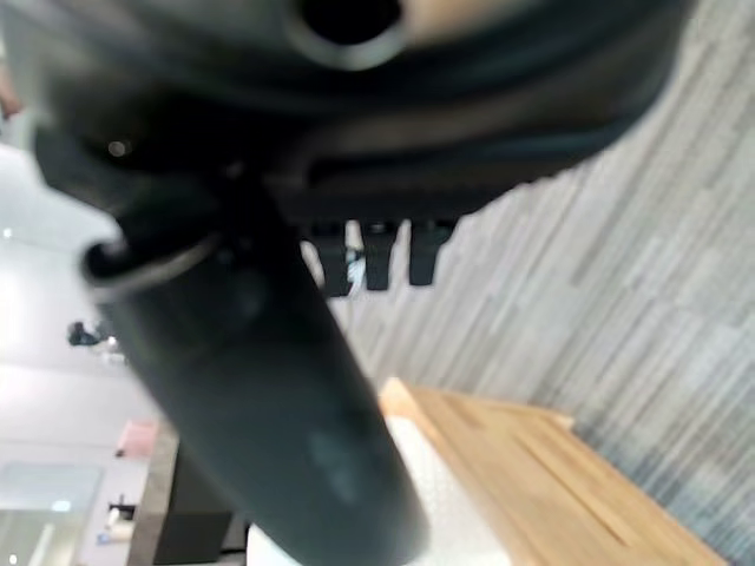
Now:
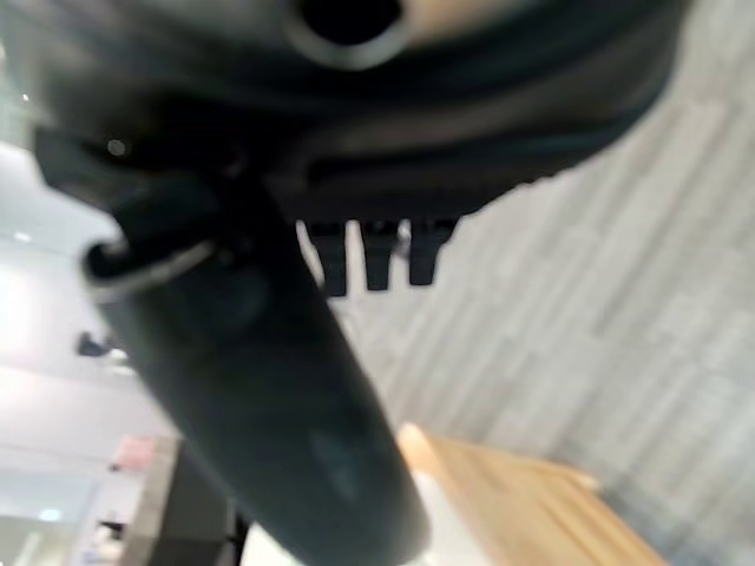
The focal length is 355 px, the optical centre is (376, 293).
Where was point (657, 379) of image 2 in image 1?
[630, 320]
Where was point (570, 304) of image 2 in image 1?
[548, 257]
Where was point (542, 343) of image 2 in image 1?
[522, 297]
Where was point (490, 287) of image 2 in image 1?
[472, 247]
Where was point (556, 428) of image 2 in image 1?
[537, 376]
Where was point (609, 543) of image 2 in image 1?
[582, 470]
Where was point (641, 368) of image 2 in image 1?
[614, 311]
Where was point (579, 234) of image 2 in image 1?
[556, 186]
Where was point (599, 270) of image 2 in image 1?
[575, 221]
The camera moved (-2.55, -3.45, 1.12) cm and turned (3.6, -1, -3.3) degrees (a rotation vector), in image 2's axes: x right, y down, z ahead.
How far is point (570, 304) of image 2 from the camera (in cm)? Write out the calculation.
In image 1: (548, 257)
Lens distortion: small
Without the rotation = (548, 257) rotated by (-3.6, 1, 3.3) degrees = (556, 289)
Disparity in y = 289 - 304 = -15 px
Pixels from centre = 289 - 293 = -4 px
Depth = (focal length * move down - pixels from centre * move ahead) / disparity = (355 * (-3.45) - (-4) * 1.12) / (-15) = (-1224.75 - (-4.48)) / (-15) = -1220.27 / (-15) = 81.4 cm
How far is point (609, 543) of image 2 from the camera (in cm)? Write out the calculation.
In image 1: (582, 470)
Lens distortion: small
Without the rotation = (582, 470) rotated by (-3.6, 1, 3.3) degrees = (586, 513)
Disparity in y = 513 - 543 = -30 px
Pixels from centre = 513 - 293 = 220 px
Depth = (focal length * move down - pixels from centre * move ahead) / disparity = (355 * (-3.45) - 220 * 1.12) / (-30) = (-1224.75 - 246.4) / (-30) = -1471.15 / (-30) = 49.0 cm
